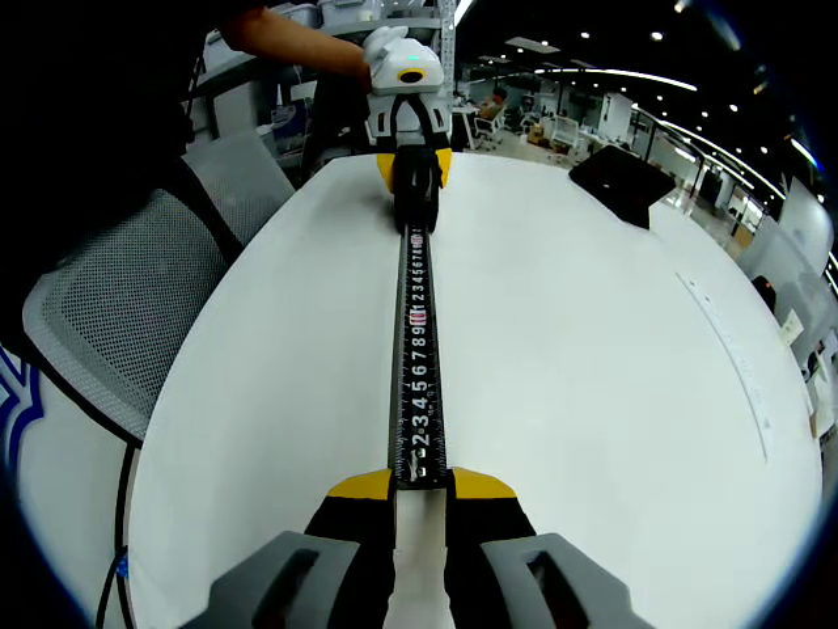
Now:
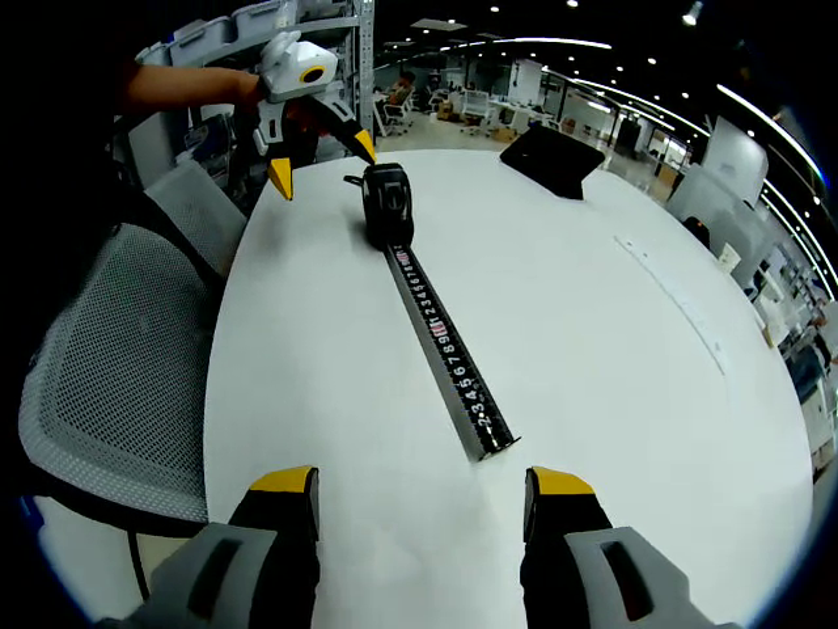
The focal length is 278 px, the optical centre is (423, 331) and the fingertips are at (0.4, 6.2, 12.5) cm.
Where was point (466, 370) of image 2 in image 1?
[428, 371]
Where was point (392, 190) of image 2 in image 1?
[416, 168]
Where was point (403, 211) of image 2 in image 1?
[427, 192]
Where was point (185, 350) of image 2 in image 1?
[189, 299]
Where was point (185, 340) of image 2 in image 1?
[193, 290]
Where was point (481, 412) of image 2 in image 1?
[422, 424]
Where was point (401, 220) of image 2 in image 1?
[424, 201]
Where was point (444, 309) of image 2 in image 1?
[434, 299]
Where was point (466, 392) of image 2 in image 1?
[415, 397]
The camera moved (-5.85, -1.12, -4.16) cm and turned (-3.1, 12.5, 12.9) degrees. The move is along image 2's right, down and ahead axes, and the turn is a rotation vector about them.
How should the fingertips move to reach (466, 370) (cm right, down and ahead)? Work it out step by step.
In image 1: (428, 371)
Lens distortion: small
Without the rotation = (428, 371) rotated by (3.1, -12.5, -12.9) degrees = (375, 361)
Shift in x = 375 − 466 = -91 px
Pixels from centre = 375 − 423 = -48 px
Depth = (focal length × move right − pixels from centre × move ahead) / shift = (278 × (-5.85) − (-48) × (-4.16)) / (-91) = (-1626.3 − 199.68) / (-91) = -1825.98 / (-91) = 20.1 cm
Right of the camera = (x − centre x) × depth / focal length = (466 − 423) × 20.1 / 278 = 3.1 cm
Down from the camera = (y − centre y) × depth / focal length = (370 − 331) × 20.1 / 278 = 2.8 cm
From the fingertips = (right, down, depth) − fingertips = (3.1, 2.8, 20.1) − (0.4, 6.2, 12.5) = (2.7, -3.4, 7.6) cm
Between the fingers? no
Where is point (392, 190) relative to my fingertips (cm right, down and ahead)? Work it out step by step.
In image 1: (416, 168)
Lens distortion: significant, but it mostly cancels in the depth
Without the rotation = (416, 168) rotated by (3.1, -12.5, -12.9) degrees = (311, 152)
Shift in x = 311 − 392 = -81 px
Pixels from centre = 311 − 423 = -112 px
Depth = (focal length × move right − pixels from centre × move ahead) / shift = (278 × (-5.85) − (-112) × (-4.16)) / (-81) = (-1626.3 − 465.92) / (-81) = -2092.22 / (-81) = 25.8 cm
Right of the camera ≈ -3.2 cm
Down from the camera ≈ -14.5 cm
From the fingertips = (right, down, depth) − fingertips = (-3.2, -14.5, 25.8) − (0.4, 6.2, 12.5) = (-3.6, -20.7, 13.3) cm
Between the fingers? no
